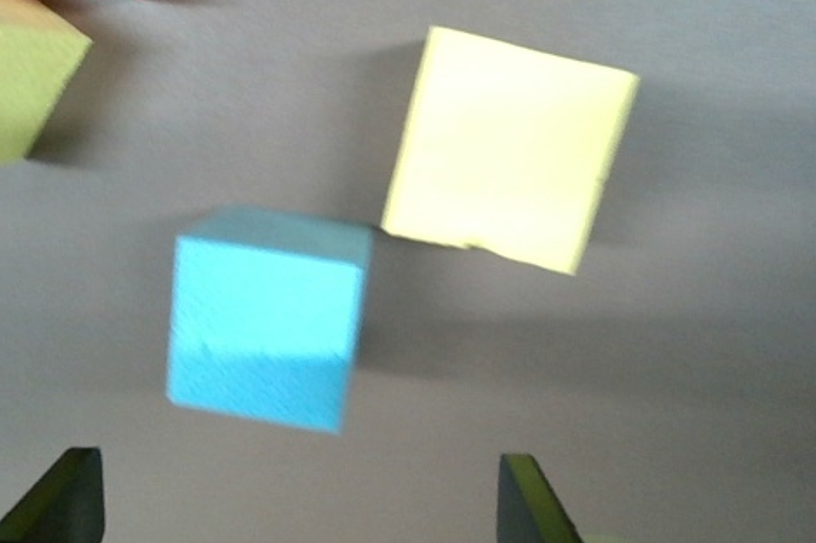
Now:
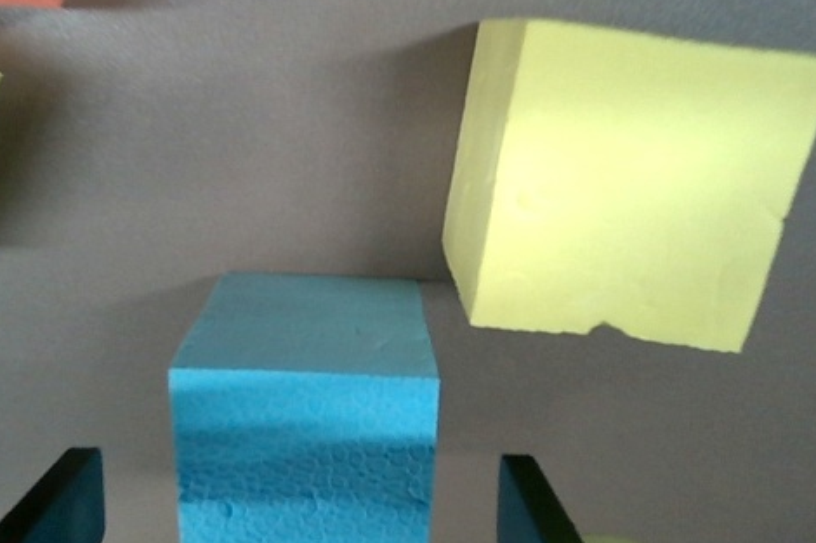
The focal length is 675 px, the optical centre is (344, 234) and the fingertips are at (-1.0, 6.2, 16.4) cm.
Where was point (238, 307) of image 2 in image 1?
[234, 220]
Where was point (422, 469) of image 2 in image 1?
[343, 333]
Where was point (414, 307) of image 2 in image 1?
[362, 238]
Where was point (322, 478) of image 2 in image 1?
[274, 333]
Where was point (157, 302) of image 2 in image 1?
[177, 221]
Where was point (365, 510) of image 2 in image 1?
[301, 362]
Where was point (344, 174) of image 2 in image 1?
[325, 140]
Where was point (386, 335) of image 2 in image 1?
[334, 245]
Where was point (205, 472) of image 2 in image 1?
[195, 320]
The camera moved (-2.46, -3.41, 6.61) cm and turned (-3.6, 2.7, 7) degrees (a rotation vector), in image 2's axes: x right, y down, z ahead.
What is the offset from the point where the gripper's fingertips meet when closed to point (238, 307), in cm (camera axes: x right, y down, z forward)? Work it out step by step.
In image 1: (234, 220)
Lens distortion: small
Corrected for the turn = (234, 220) rotated by (3.6, -2.7, -7) degrees = (197, 193)
Shift in y = 193 − 307 = -114 px
Pixels from centre = 193 − 234 = -41 px
Depth = (focal length × move down − pixels from centre × move ahead) ÷ shift = (675 × (-3.41) − (-41) × 6.61) ÷ (-114) = (-2301.75 − (-271.01)) ÷ (-114) = -2030.74 ÷ (-114) = 17.8 cm
Right of the camera = (x − centre x) × depth ÷ focal length = (238 − 344) × 17.8 ÷ 675 = -2.8 cm
Down from the camera = (y − centre y) × depth ÷ focal length = (307 − 234) × 17.8 ÷ 675 = 1.9 cm
From the fingertips = (right, down, depth) − fingertips = (-2.8, 1.9, 17.8) − (-1.0, 6.2, 16.4) = (-1.8, -4.3, 1.4) cm
If I closed now, would that point be between the fingertips? no
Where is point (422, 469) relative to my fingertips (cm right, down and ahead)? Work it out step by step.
In image 1: (343, 333)
Lens distortion: small
Corrected for the turn = (343, 333) rotated by (3.6, -2.7, -7) degrees = (321, 291)
Shift in y = 291 − 469 = -178 px
Pixels from centre = 291 − 234 = 57 px
Depth = (focal length × move down − pixels from centre × move ahead) ÷ shift = (675 × (-3.41) − 57 × 6.61) ÷ (-178) = (-2301.75 − 376.77) ÷ (-178) = -2678.52 ÷ (-178) = 15.0 cm
Right of the camera = (x − centre x) × depth ÷ focal length = (422 − 344) × 15.0 ÷ 675 = 1.7 cm
Down from the camera = (y − centre y) × depth ÷ focal length = (469 − 234) × 15.0 ÷ 675 = 5.2 cm
From the fingertips = (right, down, depth) − fingertips = (1.7, 5.2, 15.0) − (-1.0, 6.2, 16.4) = (2.7, -1.0, -1.4) cm
If I closed now, would that point be between the fingertips? maybe
